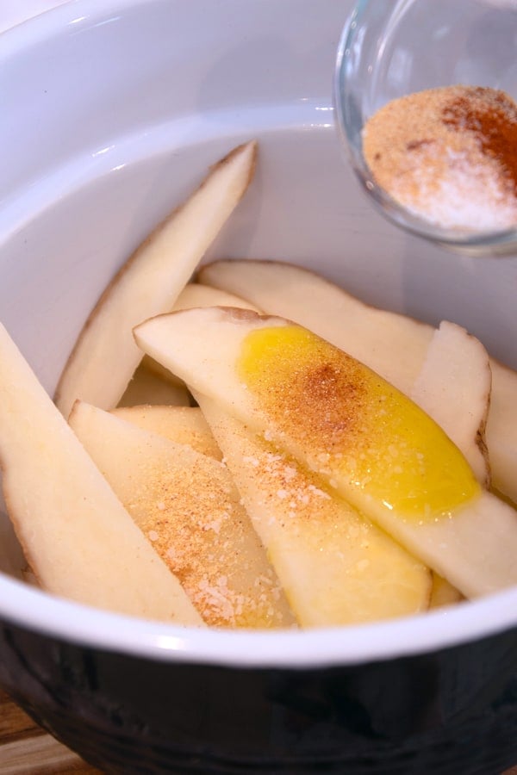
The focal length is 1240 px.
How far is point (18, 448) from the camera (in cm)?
25.3
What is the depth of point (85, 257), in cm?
30.0
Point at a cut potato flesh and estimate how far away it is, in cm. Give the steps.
Position in the image: (149, 287)
Endpoints: (61, 411), (252, 142)
Apparent size = √((252 − 61)² + (411 − 142)²) = 330 px
True size ≈ 8.0 cm
Distance from the camera = focal length × true size ÷ apparent size = 1240 × 8.0 ÷ 330 = 30.1 cm
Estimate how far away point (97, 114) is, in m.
0.293
